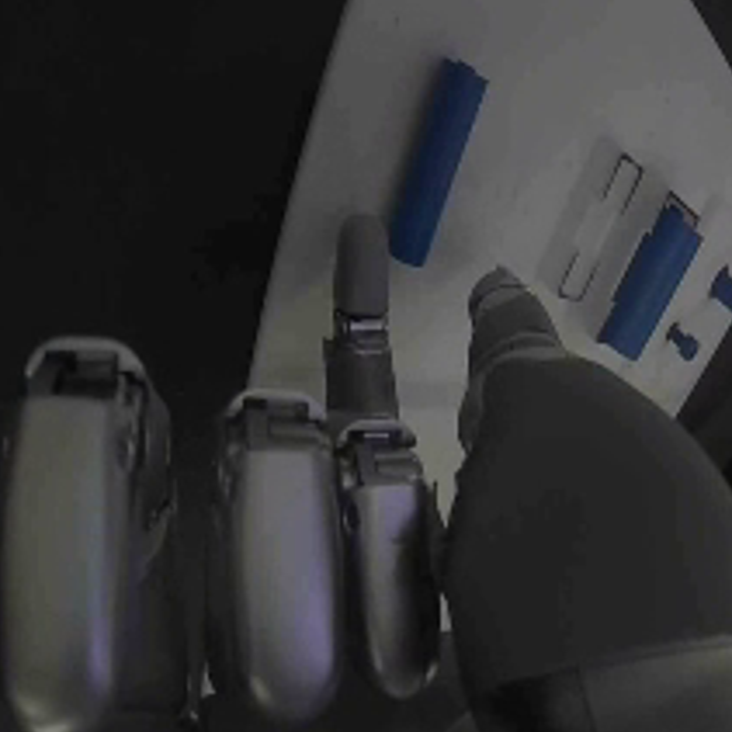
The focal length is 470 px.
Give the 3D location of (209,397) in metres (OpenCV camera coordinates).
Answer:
(-0.055, 0.009, 0.159)

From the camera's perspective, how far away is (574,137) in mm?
159

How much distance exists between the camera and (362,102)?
0.126 meters

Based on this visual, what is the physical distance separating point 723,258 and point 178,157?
31.1 centimetres

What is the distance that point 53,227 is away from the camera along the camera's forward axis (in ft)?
0.372

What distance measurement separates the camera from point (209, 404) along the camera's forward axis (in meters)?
0.161

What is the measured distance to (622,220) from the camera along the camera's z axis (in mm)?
180

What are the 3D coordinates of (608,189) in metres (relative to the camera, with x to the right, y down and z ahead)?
(0.096, -0.057, 0.164)

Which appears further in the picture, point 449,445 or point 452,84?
point 449,445

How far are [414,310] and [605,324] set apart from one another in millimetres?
98

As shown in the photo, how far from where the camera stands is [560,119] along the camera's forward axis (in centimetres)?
15.4

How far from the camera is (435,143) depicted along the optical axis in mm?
127

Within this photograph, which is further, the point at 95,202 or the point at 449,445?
the point at 449,445

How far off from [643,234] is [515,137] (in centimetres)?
8.4

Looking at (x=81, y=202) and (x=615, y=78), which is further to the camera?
(x=615, y=78)

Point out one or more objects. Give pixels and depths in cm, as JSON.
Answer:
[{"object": "bar", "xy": [435, 157], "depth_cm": 12.9}]

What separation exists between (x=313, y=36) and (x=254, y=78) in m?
0.018

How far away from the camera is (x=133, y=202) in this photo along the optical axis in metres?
0.120
